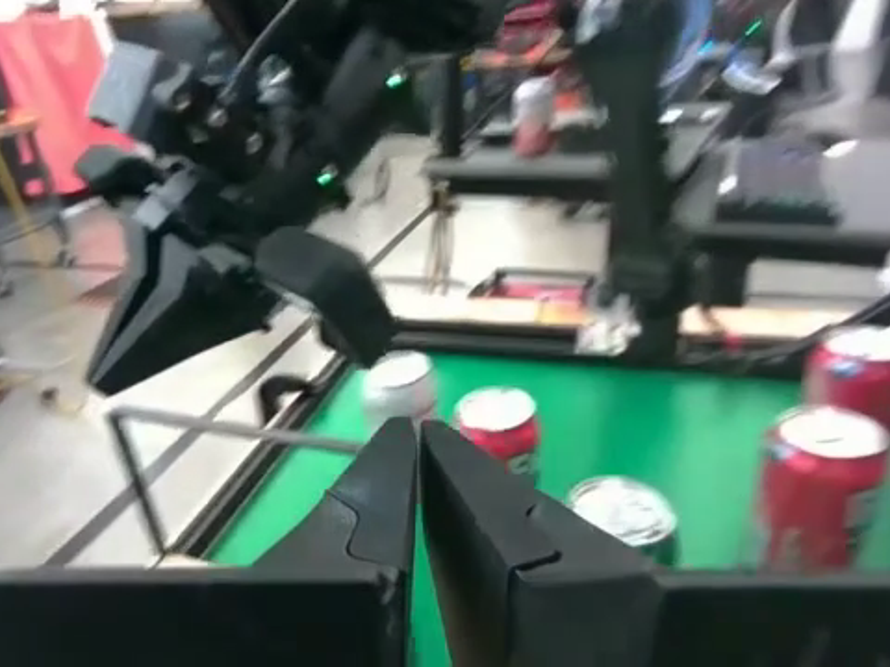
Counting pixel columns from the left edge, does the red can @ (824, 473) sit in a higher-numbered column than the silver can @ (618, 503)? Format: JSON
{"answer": "yes"}
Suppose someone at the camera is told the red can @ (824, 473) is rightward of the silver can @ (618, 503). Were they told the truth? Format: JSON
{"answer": "yes"}
